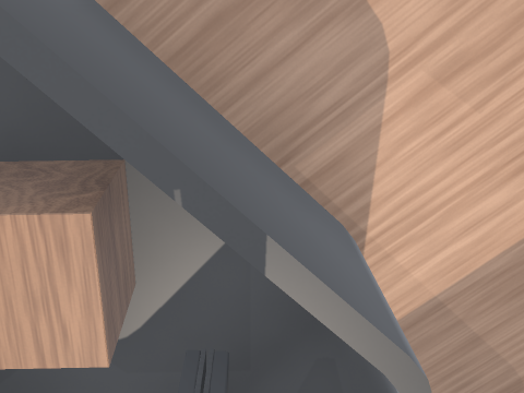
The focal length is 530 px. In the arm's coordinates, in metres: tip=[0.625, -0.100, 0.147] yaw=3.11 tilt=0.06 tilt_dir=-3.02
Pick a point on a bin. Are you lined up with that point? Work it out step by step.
Bin: pixel (174, 253)
Where the gripper would land: (213, 263)
Offset right in the picture ≈ -0.014 m
Offset up in the picture ≈ 0.004 m
Picture right, in the arm's axes = (cos(yaw), sin(yaw)) = (cos(3.11), sin(3.11)) = (-1.000, 0.032)
Picture up, in the arm's axes = (-sin(yaw), cos(yaw)) = (-0.032, -1.000)
Move = offset right × picture right + offset up × picture up = -0.014 × (-1.000, 0.032) + 0.004 × (-0.032, -1.000) = (0.014, -0.004) m
Target = tip + move = (0.625, -0.100) + (0.014, -0.004) = (0.639, -0.104) m
Distance to move = √(0.014² + (-0.004)²) = 0.015 m
Lined up (within 0.02 m)? 0.015 < 0.02, so yes
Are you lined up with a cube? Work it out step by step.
Cube: pixel (26, 264)
Where the gripper would land: (213, 263)
Offset right in the picture ≈ -0.050 m
Offset up in the picture ≈ 0.025 m
Picture right, in the arm's axes = (cos(yaw), sin(yaw)) = (cos(3.11), sin(3.11)) = (-1.000, 0.032)
Picture up, in the arm's axes = (-sin(yaw), cos(yaw)) = (-0.032, -1.000)
Move = offset right × picture right + offset up × picture up = -0.050 × (-1.000, 0.032) + 0.025 × (-0.032, -1.000) = (0.049, -0.027) m
Target = tip + move = (0.625, -0.100) + (0.049, -0.027) = (0.674, -0.127) m
Distance to move = √(0.049² + (-0.027)²) = 0.056 m
Lined up (within 0.02 m)? 0.056 ≥ 0.02, so no
